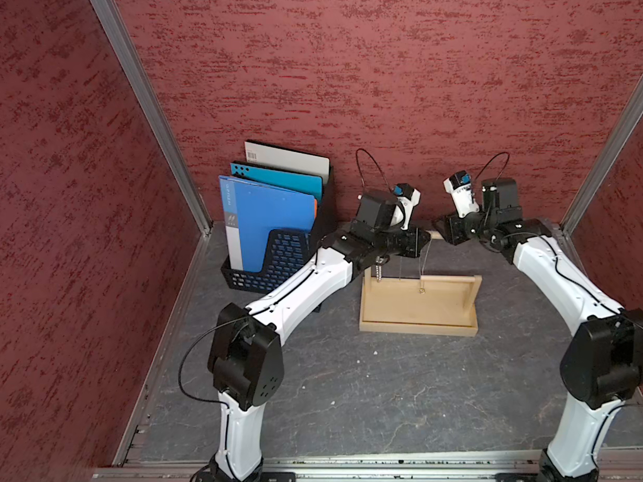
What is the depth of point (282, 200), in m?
0.880
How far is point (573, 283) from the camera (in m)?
0.554
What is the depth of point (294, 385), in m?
0.895
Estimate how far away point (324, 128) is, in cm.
99.9
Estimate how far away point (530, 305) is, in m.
1.041
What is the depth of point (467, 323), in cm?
100.5
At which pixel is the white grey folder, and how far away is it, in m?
(285, 160), 0.997 m
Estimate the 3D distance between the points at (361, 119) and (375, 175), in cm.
18.2
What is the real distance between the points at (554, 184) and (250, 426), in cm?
105.4
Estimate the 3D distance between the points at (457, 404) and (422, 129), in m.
0.694
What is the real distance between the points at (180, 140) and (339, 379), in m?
0.769
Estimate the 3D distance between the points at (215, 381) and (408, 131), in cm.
76.4
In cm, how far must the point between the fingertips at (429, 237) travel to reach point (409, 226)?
10.8
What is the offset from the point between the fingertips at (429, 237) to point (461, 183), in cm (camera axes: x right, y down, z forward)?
5.6, -10.7, -6.4
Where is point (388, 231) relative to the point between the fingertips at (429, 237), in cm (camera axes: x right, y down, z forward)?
-9.5, -0.6, -11.1
